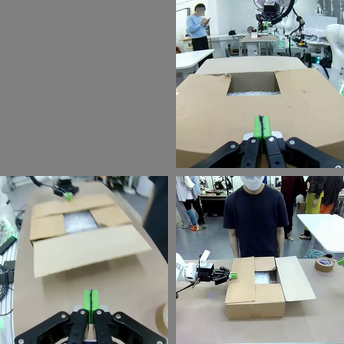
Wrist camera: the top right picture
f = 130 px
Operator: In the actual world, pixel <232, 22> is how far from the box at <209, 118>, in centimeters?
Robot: 499.6 cm
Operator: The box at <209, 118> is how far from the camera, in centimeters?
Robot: 18.1 cm
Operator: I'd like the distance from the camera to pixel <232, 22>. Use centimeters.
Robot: 450.0 cm
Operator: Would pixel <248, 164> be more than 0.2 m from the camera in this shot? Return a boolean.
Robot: false
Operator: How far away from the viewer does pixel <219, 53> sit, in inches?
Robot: 147.7 in
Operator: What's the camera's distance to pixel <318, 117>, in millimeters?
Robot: 179 mm
